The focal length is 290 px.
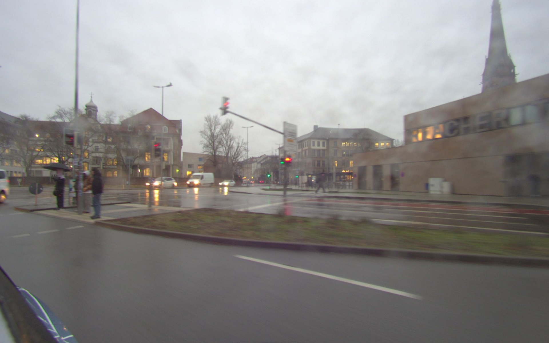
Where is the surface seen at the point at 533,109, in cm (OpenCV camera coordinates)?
(1695, -381, 1833)

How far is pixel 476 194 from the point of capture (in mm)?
21714

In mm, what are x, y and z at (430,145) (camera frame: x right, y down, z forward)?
(14384, -2133, 25549)

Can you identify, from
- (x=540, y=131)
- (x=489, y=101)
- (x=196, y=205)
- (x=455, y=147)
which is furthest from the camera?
(x=455, y=147)

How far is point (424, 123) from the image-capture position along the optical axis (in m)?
26.3

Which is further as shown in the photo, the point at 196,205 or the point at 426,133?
the point at 426,133

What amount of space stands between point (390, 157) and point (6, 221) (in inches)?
1195

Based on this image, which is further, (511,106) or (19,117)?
(19,117)

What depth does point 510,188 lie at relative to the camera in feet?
64.7

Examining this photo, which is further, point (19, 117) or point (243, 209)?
point (19, 117)

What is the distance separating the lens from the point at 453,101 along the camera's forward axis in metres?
23.4

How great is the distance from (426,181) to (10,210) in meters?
29.4

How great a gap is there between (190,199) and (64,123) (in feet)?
226

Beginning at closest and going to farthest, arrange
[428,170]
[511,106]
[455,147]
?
[511,106] < [455,147] < [428,170]

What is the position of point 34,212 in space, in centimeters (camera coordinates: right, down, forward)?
(-1026, 176, 1240)

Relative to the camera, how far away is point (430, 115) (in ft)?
84.3

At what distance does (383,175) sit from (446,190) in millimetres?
8386

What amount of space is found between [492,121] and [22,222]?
27403 mm

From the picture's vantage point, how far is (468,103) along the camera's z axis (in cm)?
2227

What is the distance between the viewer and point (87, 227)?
8.46 metres

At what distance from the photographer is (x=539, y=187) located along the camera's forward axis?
19.9 meters

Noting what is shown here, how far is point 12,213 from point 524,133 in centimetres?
2870

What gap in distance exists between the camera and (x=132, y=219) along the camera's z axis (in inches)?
374
